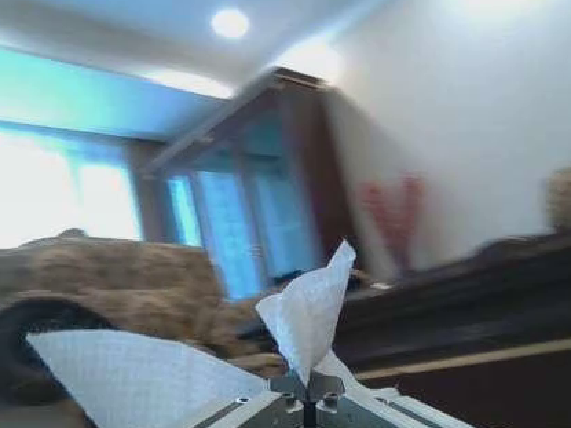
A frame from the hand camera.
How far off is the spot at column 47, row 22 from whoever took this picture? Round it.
319 cm

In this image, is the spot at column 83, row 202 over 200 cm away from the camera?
Yes

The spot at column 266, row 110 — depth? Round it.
344 cm

